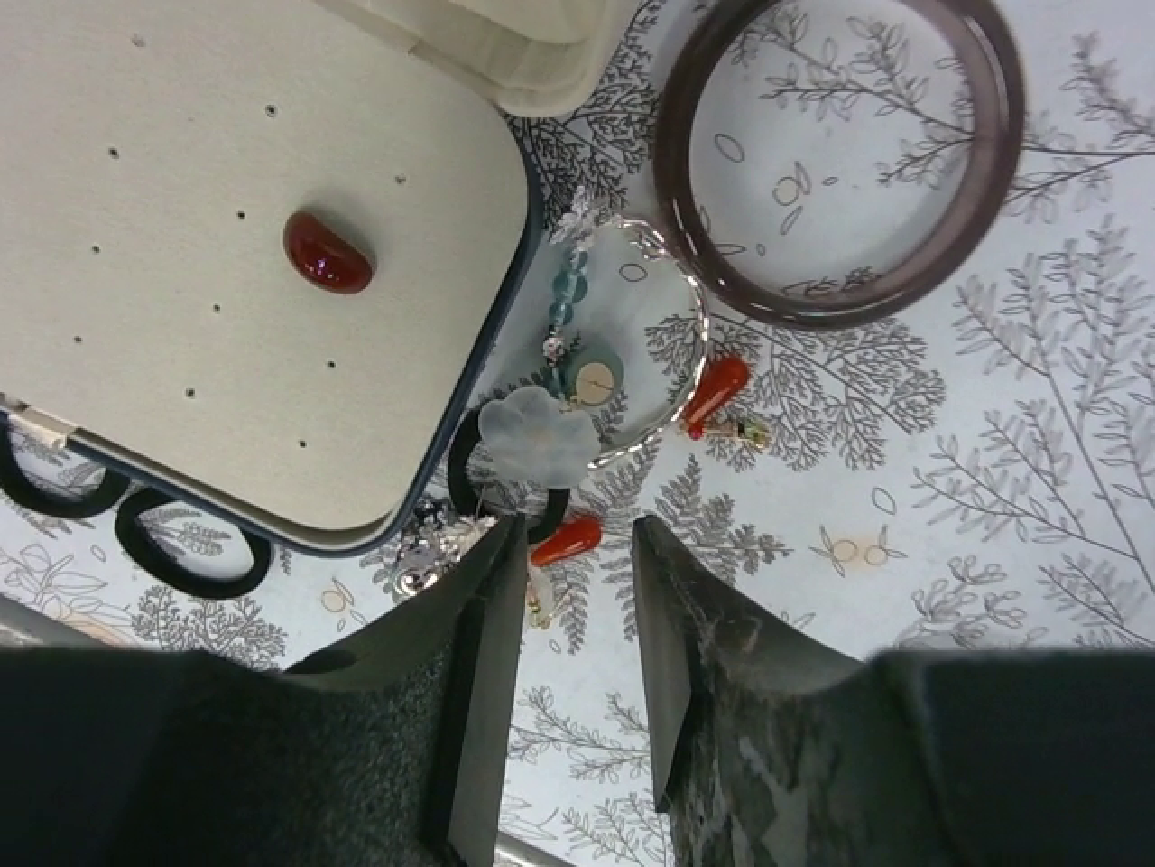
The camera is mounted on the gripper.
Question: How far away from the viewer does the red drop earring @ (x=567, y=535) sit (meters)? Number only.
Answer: 0.192

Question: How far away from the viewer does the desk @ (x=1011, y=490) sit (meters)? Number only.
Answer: 0.186

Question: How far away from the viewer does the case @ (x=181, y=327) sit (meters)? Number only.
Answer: 0.146

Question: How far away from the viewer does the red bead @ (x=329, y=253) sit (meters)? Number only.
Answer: 0.133

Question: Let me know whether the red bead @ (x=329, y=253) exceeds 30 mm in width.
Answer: no

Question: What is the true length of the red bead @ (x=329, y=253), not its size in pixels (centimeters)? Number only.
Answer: 1.8

